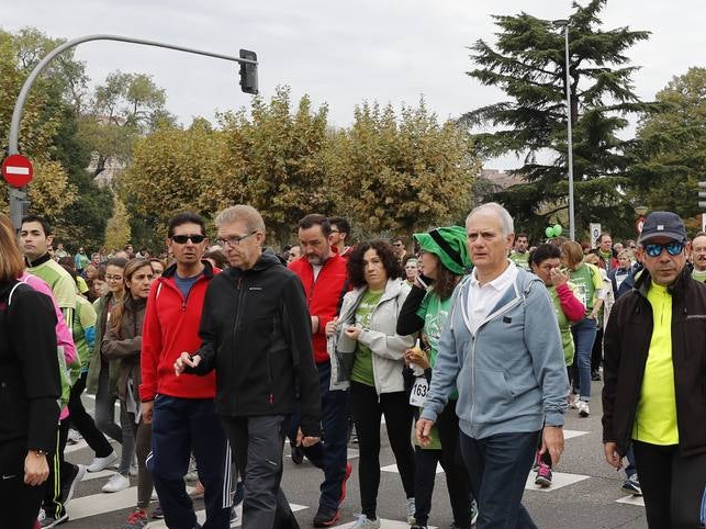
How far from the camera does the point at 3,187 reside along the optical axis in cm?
2489

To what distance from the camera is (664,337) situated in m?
4.20

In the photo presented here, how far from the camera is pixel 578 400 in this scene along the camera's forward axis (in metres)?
10.6

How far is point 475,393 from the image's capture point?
458 cm

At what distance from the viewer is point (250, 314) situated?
199 inches

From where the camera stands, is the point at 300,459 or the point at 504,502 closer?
the point at 504,502

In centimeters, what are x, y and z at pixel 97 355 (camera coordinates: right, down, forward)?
(-211, 76, 844)

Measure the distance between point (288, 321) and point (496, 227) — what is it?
1189mm

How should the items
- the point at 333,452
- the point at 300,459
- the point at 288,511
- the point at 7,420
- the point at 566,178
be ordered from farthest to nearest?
the point at 566,178
the point at 300,459
the point at 333,452
the point at 288,511
the point at 7,420

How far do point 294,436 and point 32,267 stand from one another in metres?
2.28

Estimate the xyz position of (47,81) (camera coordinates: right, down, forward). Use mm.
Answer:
(-17027, -10225, 58304)

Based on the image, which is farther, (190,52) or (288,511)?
(190,52)

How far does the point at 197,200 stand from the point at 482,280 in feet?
130

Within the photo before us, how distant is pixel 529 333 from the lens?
179 inches

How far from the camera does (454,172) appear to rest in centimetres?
3319

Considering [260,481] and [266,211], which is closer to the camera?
[260,481]

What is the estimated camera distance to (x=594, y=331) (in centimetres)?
1099

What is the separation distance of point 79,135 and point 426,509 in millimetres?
64624

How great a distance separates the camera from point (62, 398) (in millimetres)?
4601

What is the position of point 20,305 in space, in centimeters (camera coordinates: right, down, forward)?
(-139, 18, 433)

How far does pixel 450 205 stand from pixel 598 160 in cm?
1103

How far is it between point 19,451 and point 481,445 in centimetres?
203

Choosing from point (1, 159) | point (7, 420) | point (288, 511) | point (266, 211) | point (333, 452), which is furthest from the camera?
point (266, 211)
